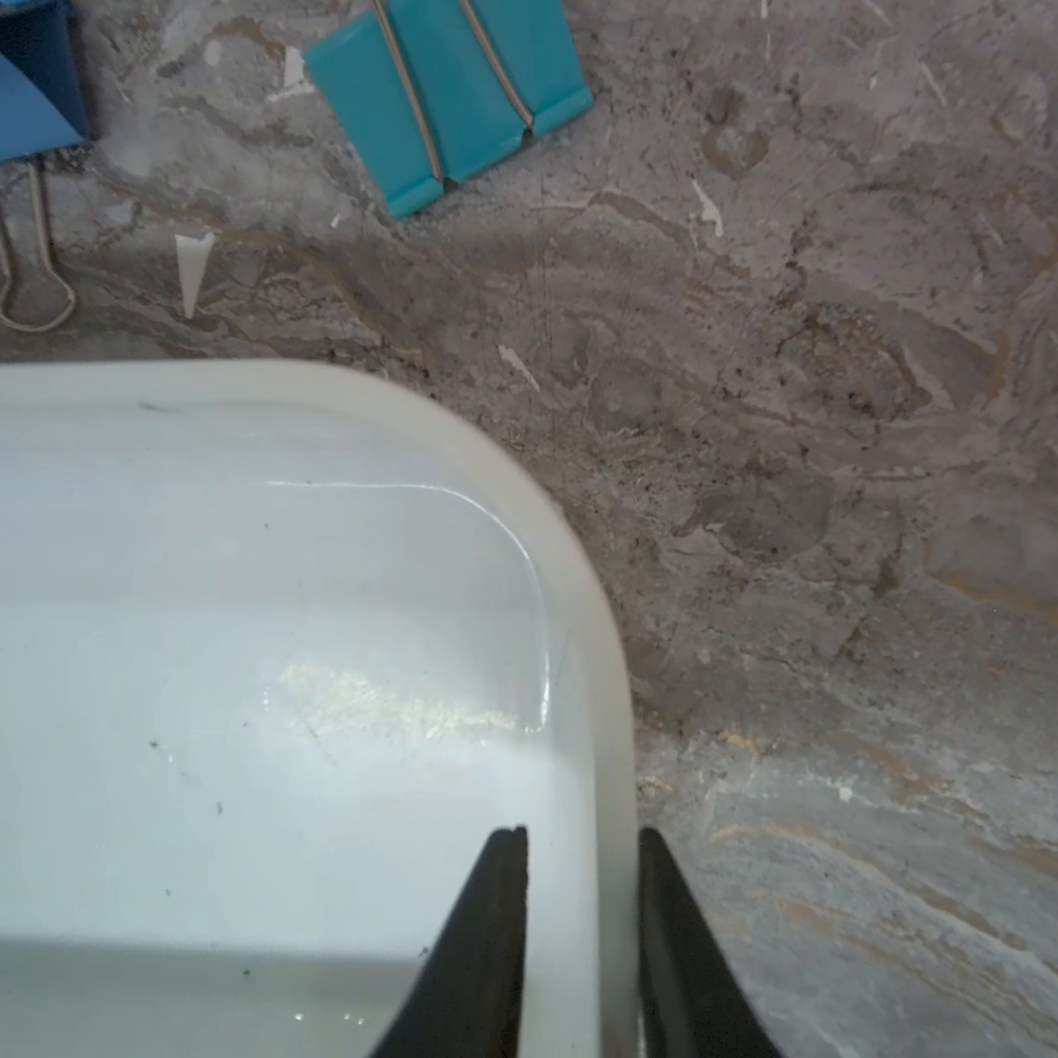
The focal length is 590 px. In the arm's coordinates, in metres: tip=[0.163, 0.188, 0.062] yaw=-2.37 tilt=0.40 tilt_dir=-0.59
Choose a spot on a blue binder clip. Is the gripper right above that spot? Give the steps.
Blue binder clip: pixel (440, 78)
Spot straight below the gripper: (584, 859)
Gap right in the picture ≈ -0.034 m
Gap up in the picture ≈ 0.135 m
Picture right, in the arm's axes = (cos(yaw), sin(yaw)) = (cos(-2.37), sin(-2.37)) = (-0.717, -0.697)
Picture up, in the arm's axes = (-sin(yaw), cos(yaw)) = (0.697, -0.717)
Move = gap right × picture right + gap up × picture up = -0.034 × (-0.717, -0.697) + 0.135 × (0.697, -0.717) = (0.118, -0.073) m
New position = tip + move = (0.163, 0.188) + (0.118, -0.073) = (0.281, 0.115) m
Length of the move = √(0.118² + (-0.073)²) = 0.139 m
Lined up (within 0.02 m)? 0.139 ≥ 0.02, so no
